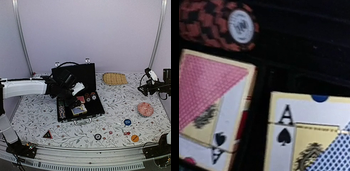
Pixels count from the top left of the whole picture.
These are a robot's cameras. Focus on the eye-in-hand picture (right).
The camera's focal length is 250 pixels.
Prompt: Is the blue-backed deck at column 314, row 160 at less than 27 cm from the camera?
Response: Yes

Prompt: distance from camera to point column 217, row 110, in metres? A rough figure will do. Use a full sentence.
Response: From where the picture was taken, point column 217, row 110 is about 0.19 m away.

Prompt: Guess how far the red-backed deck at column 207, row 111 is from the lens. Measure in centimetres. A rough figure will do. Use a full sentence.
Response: The distance between the lens and the red-backed deck at column 207, row 111 is 19 cm.

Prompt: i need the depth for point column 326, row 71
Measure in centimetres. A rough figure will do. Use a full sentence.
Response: From where the picture was taken, point column 326, row 71 is about 17 cm away.

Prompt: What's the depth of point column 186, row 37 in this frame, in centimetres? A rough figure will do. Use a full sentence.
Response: The camera is separated from point column 186, row 37 by 19 cm.

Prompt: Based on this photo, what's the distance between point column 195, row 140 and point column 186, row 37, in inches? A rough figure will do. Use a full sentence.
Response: Going straight from point column 195, row 140 to point column 186, row 37 covers 3 in.

